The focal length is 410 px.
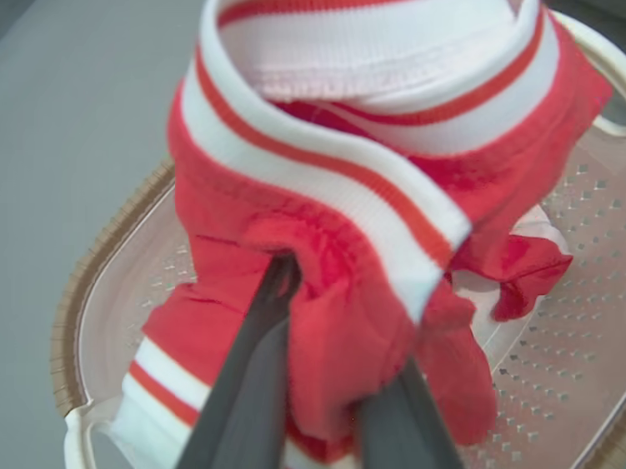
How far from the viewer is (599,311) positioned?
0.247 m

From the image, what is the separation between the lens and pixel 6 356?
0.388 metres

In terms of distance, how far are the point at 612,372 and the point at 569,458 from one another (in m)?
0.053

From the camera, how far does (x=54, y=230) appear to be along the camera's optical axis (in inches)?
16.21

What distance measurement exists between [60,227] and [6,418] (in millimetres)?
188

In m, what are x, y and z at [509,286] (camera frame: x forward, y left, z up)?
(0.287, -0.138, -0.037)

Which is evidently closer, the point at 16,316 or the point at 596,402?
the point at 596,402

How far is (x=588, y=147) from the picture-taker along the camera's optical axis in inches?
8.95

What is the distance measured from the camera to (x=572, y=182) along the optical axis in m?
0.254

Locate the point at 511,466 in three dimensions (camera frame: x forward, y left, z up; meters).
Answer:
(0.211, -0.102, -0.120)

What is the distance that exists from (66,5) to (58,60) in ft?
0.272

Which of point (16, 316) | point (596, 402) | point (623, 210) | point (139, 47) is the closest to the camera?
point (596, 402)

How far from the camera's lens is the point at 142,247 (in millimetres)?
223

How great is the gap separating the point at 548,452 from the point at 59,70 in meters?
0.576

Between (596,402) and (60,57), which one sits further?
(60,57)

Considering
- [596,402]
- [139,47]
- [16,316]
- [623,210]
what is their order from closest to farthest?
1. [596,402]
2. [623,210]
3. [16,316]
4. [139,47]

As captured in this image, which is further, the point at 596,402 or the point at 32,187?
the point at 32,187

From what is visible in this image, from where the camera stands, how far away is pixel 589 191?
249 mm

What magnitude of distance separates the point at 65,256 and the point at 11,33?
0.999 ft

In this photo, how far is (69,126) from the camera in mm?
442

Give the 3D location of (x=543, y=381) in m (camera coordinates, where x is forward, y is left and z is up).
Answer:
(0.251, -0.142, -0.091)

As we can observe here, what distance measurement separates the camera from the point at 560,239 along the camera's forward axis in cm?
27.9

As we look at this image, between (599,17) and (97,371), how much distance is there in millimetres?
472
